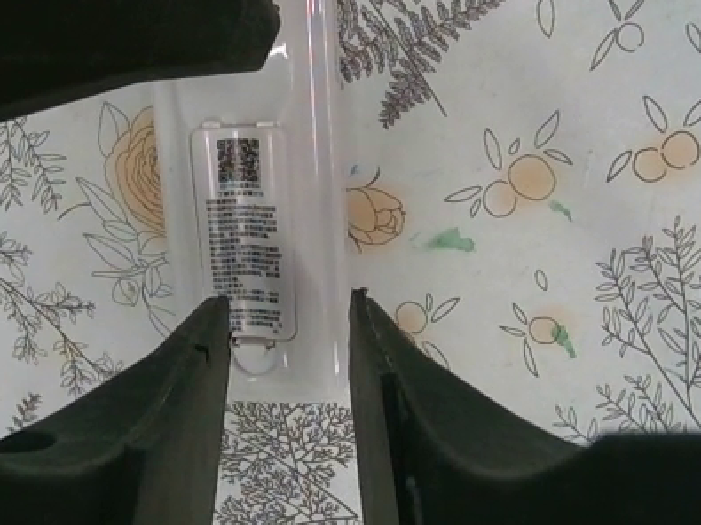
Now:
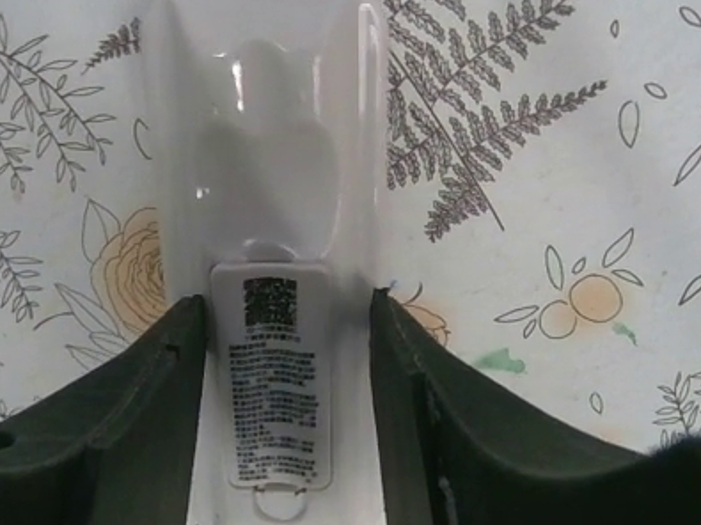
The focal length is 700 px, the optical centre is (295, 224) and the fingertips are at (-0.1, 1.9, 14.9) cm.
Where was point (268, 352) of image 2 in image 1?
[239, 207]
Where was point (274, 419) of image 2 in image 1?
[245, 272]
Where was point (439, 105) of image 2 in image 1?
[385, 7]
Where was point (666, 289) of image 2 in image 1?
[593, 167]
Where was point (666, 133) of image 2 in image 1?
[578, 24]
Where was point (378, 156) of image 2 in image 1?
[332, 45]
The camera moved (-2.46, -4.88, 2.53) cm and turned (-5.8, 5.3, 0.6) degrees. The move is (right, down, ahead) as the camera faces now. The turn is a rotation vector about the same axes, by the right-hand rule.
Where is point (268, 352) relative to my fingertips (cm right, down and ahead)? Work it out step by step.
Same point in image 1: (239, 207)
Lens distortion: small
Without the rotation = (239, 207) rotated by (5.8, -5.3, -0.6) degrees = (172, 136)
Shift in y = 136 - 352 = -216 px
Pixels from centre = 136 - 224 = -88 px
Depth = (focal length · move down - pixels from centre · move ahead) / shift = (700 · (-4.88) - (-88) · 2.53) / (-216) = (-3416 - (-222.64)) / (-216) = -3193.36 / (-216) = 14.8 cm
Right of the camera = (x - centre x) · depth / focal length = (268 - 295) · 14.8 / 700 = -0.6 cm
Down from the camera = (y - centre y) · depth / focal length = (352 - 224) · 14.8 / 700 = 2.7 cm
Offset = (right, down, depth) - fingertips = (-0.6, 2.7, 14.8) - (-0.1, 1.9, 14.9) = (-0.5, 0.8, -0.1) cm
Would the fingertips close on that exact spot? yes
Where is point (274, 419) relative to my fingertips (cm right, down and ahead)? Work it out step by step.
Same point in image 1: (245, 272)
Lens distortion: small
Without the rotation = (245, 272) rotated by (5.8, -5.3, -0.6) degrees = (180, 202)
Shift in y = 202 - 419 = -217 px
Pixels from centre = 202 - 224 = -22 px
Depth = (focal length · move down - pixels from centre · move ahead) / shift = (700 · (-4.88) - (-22) · 2.53) / (-217) = (-3416 - (-55.66)) / (-217) = -3360.34 / (-217) = 15.5 cm
Right of the camera = (x - centre x) · depth / focal length = (274 - 295) · 15.5 / 700 = -0.5 cm
Down from the camera = (y - centre y) · depth / focal length = (419 - 224) · 15.5 / 700 = 4.3 cm
Offset = (right, down, depth) - fingertips = (-0.5, 4.3, 15.5) - (-0.1, 1.9, 14.9) = (-0.4, 2.4, 0.6) cm
Would the fingertips close on that exact spot? no
